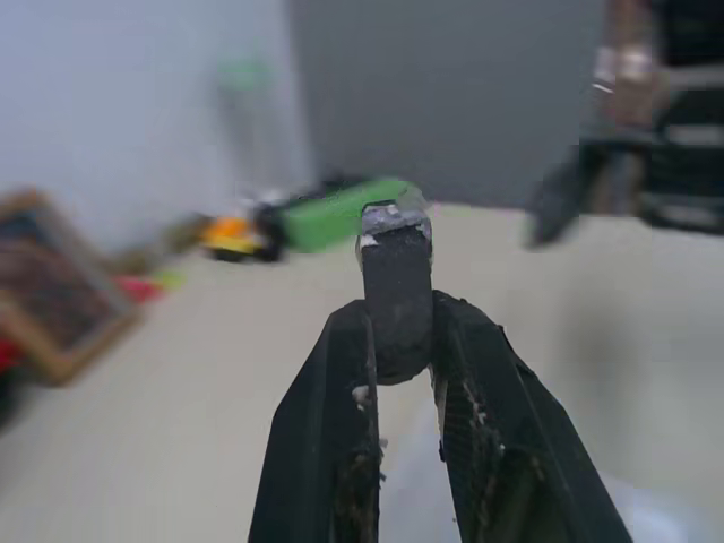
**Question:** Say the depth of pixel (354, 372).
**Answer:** ~70 mm

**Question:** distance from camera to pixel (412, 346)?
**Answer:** ~91 mm

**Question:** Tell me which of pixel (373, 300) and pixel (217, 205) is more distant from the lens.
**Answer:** Pixel (217, 205)

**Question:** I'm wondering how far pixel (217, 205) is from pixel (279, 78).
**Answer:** ~268 mm

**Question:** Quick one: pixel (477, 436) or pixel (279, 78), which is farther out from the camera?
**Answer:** Pixel (279, 78)

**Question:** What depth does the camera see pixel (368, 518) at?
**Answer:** ~63 mm

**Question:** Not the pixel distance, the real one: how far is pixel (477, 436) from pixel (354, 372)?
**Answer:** ~20 mm

